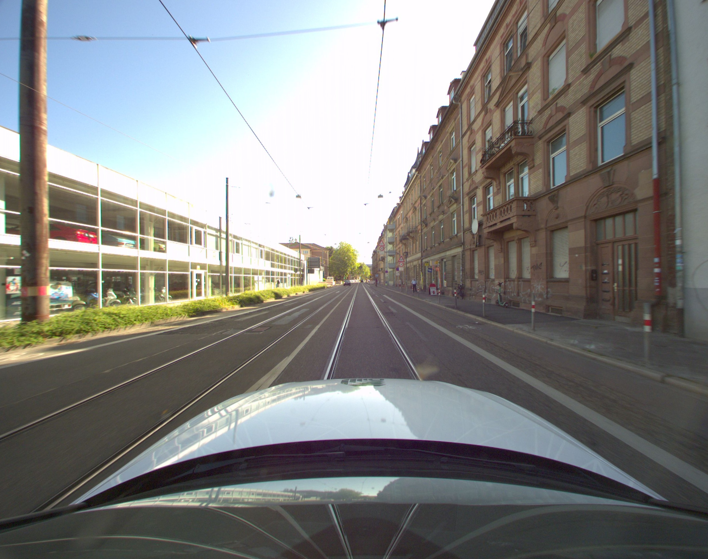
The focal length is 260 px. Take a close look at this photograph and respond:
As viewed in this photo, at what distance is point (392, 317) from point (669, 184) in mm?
8512

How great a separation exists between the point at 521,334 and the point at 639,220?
14.3 ft

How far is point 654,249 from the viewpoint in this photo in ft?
22.1

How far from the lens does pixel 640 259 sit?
7.19 meters

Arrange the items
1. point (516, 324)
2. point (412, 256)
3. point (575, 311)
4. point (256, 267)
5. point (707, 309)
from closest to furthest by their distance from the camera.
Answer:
point (707, 309) → point (516, 324) → point (575, 311) → point (256, 267) → point (412, 256)

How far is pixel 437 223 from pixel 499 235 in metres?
12.0

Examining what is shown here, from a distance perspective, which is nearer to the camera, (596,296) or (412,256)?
(596,296)

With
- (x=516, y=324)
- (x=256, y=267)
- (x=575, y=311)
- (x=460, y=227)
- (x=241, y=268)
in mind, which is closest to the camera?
(x=516, y=324)

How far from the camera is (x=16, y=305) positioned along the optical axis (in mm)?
10539

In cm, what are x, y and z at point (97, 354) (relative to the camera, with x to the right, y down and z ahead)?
(-563, 163, 570)

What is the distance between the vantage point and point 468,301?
1719 centimetres

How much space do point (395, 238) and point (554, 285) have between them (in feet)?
152

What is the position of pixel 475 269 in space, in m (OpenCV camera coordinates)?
(7.75, -0.55, 17.52)

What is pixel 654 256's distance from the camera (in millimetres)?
6757

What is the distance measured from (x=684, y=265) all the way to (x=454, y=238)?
15.2 metres

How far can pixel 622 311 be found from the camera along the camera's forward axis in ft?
26.5

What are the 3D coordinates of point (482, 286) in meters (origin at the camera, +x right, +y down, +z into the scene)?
(7.71, 0.51, 16.49)

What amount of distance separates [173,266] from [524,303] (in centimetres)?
2209

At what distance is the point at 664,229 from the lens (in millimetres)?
6641

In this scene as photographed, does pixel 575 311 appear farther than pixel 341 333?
Yes

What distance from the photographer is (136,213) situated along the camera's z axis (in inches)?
663

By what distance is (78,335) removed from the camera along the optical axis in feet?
25.3
